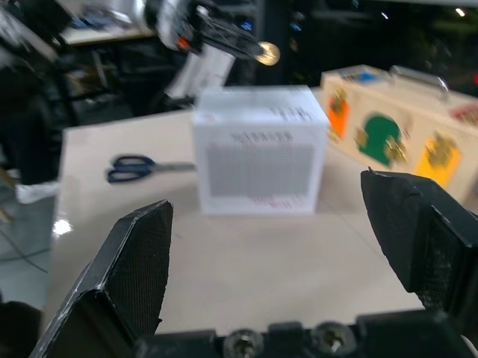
Do you know how wide the white box is in mm? No need to be exact. Digits only.
Answer:
159
what's the real distance the scissors located at (130, 168) to the white box located at (261, 136)
Answer in mm. No need to be exact. Digits only.
Answer:
254
Which one's nearer, the white box or the scissors?
Answer:
white box
